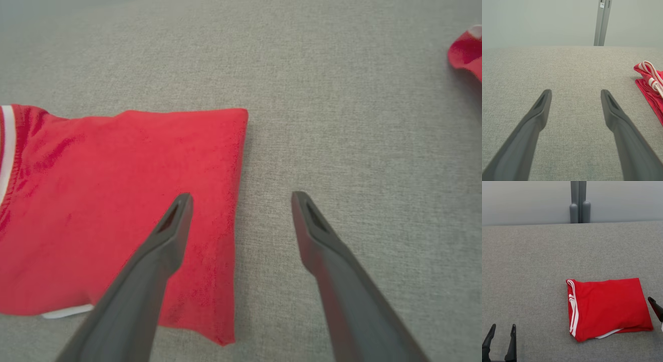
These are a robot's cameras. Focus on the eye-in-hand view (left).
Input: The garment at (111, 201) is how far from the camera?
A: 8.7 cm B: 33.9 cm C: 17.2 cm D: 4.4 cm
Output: C
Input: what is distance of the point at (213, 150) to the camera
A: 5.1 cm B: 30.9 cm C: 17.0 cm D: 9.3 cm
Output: C
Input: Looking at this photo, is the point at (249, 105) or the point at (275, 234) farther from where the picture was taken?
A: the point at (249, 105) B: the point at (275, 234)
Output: A
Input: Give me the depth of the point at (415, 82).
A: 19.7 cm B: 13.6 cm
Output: A
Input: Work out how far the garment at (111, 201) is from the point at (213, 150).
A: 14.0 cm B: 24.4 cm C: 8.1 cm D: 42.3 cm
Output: C
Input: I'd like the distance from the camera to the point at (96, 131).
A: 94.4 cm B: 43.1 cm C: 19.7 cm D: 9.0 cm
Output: C
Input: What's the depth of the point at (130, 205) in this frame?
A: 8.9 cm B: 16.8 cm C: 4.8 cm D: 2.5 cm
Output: B
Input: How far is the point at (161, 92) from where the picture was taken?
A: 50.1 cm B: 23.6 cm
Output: B
